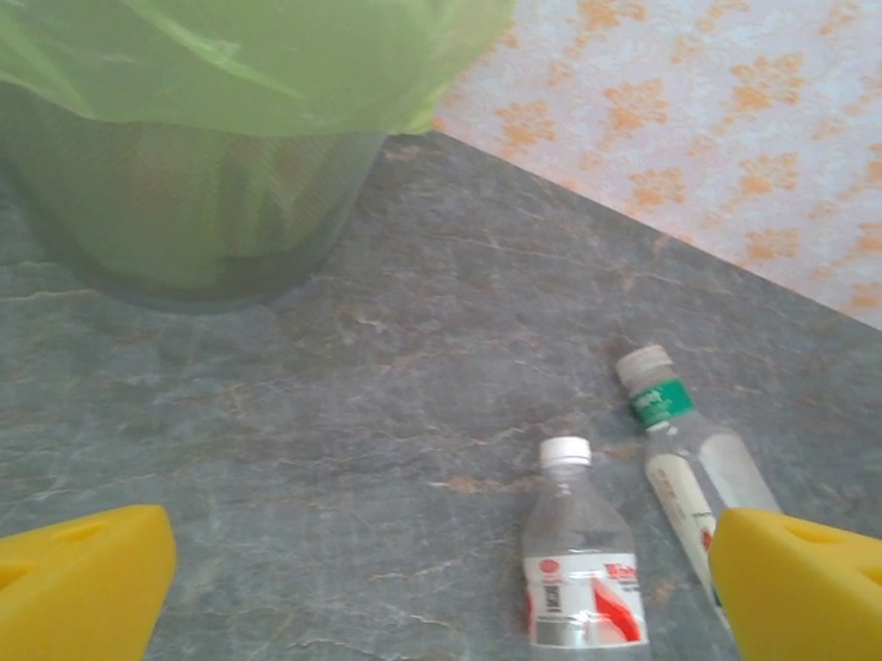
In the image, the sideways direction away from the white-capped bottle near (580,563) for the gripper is left.
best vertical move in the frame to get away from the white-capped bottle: up
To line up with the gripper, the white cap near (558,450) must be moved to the left in this image.
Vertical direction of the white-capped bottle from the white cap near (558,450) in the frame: down
